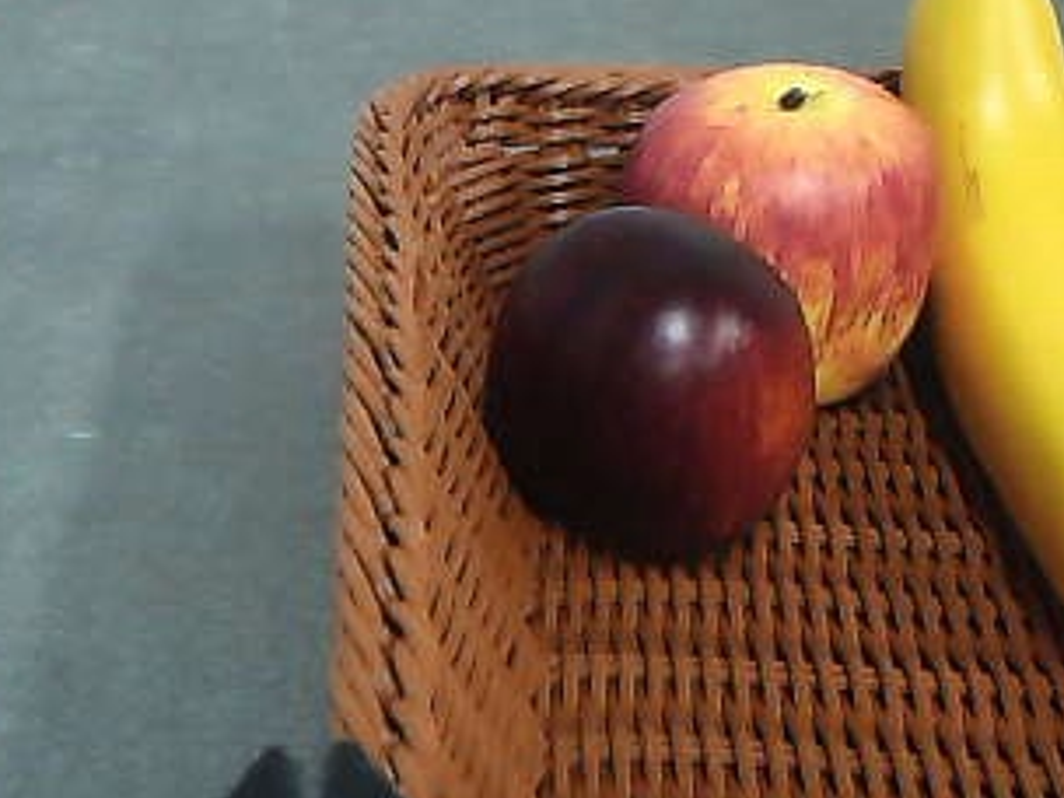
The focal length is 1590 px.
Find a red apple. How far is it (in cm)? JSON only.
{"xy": [803, 162], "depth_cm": 33.1}
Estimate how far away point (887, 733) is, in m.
0.280
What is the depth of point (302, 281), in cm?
43.5
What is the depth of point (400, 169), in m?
0.352
